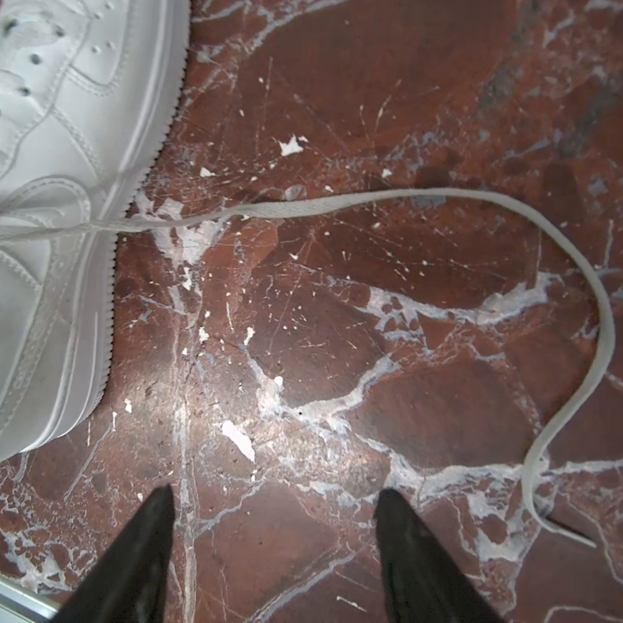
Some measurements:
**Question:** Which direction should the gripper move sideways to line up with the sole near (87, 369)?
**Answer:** Left

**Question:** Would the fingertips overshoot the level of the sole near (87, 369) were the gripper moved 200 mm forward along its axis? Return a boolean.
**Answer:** True

